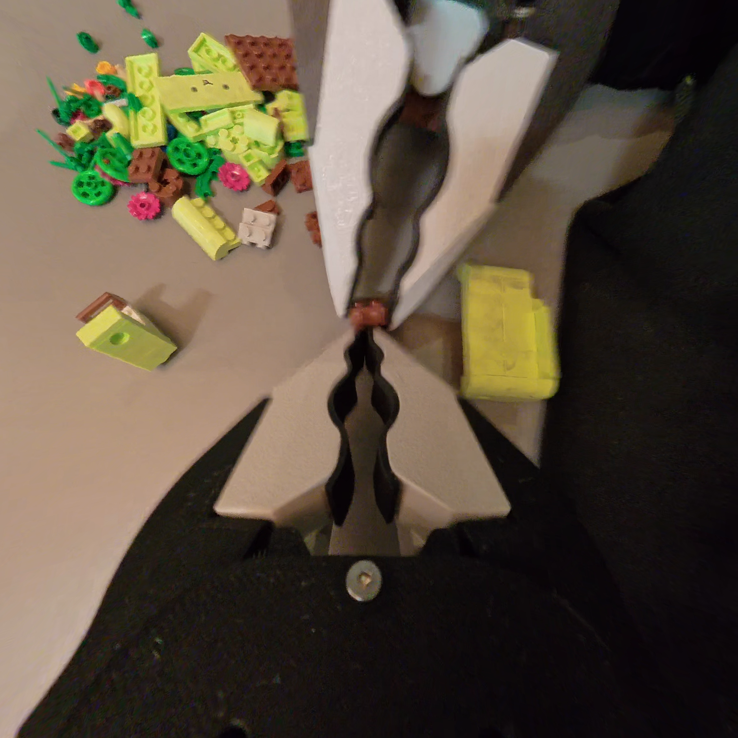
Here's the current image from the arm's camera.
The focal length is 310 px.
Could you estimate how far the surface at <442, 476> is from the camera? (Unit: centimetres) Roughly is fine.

7 centimetres

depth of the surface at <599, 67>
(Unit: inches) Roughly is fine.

7 inches

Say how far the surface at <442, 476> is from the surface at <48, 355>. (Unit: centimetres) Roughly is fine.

19 centimetres

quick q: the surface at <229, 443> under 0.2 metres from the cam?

Yep

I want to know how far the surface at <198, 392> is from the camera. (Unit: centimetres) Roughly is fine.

15 centimetres

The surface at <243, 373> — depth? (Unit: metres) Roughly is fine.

0.15 metres

